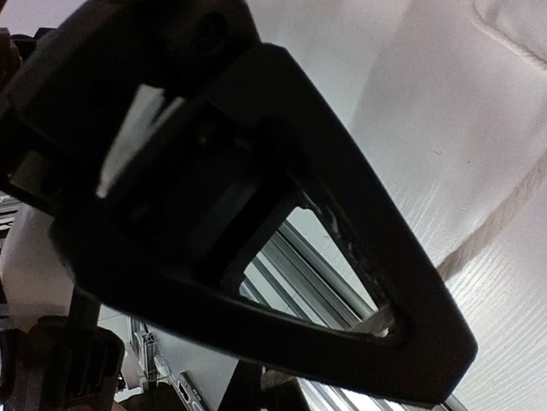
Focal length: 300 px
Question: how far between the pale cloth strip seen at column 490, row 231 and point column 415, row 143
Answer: 63 mm.

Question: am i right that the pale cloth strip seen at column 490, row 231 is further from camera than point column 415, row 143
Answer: No.

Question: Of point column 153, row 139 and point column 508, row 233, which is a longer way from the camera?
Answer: Point column 508, row 233.

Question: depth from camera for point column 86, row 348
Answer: 73 mm.

